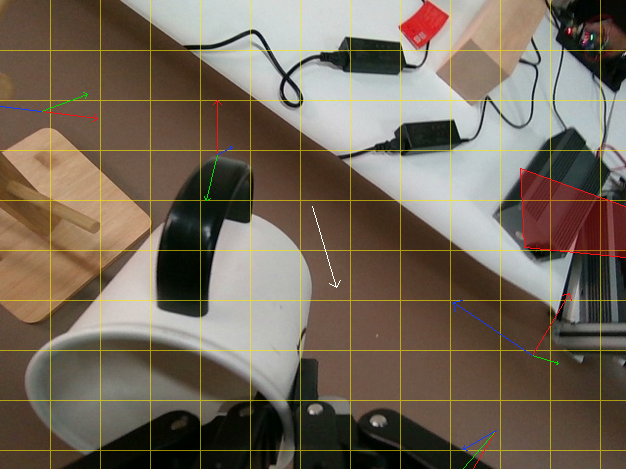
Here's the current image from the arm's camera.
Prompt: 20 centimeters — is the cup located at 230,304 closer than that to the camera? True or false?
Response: true

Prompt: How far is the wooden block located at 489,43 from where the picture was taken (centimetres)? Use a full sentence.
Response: Measured from the camera, the wooden block located at 489,43 is 62.5 centimeters away.

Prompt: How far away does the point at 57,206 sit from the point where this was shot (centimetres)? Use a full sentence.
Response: The point at 57,206 has a depth from the camera of 27.9 centimeters.

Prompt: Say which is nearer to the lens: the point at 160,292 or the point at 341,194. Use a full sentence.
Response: Comparing how far the point at 160,292 and the point at 341,194 are from the camera, the nearer is the point at 160,292.

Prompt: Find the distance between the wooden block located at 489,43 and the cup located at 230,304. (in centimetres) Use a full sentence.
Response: The cup located at 230,304 lies at a distance from the wooden block located at 489,43 of about 68.7 centimeters.

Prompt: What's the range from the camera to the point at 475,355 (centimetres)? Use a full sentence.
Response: The distance from the camera to the point at 475,355 is 56.9 centimeters.

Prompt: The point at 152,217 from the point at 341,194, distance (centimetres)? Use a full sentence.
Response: The distance of the point at 152,217 from the point at 341,194 is about 25.6 centimeters.

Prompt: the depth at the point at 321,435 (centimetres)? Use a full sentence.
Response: In camera coordinates, the point at 321,435 has a depth of 10.1 centimeters.

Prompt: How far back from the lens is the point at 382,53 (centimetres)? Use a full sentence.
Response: The point at 382,53 lies at roughly 61.9 centimeters from the camera.

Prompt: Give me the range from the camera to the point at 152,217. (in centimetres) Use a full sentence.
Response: Measured from the camera, the point at 152,217 is 44.9 centimeters away.

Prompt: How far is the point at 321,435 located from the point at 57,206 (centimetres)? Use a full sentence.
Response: The actual distance between the point at 321,435 and the point at 57,206 is close to 27.5 centimeters.

